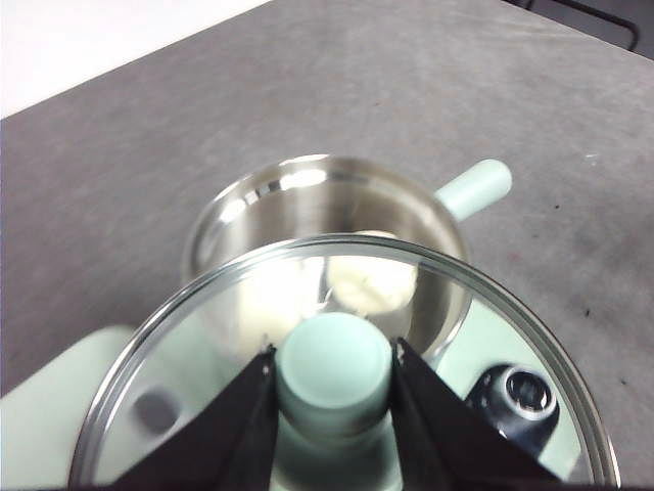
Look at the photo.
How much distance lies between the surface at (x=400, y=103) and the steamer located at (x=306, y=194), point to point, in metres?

About 0.327 metres.

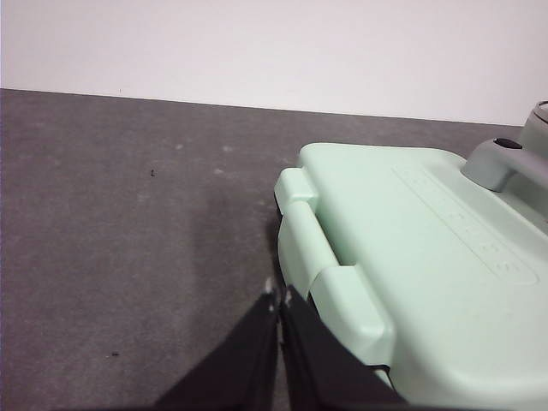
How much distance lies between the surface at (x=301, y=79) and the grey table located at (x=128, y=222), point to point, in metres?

About 0.460 metres.

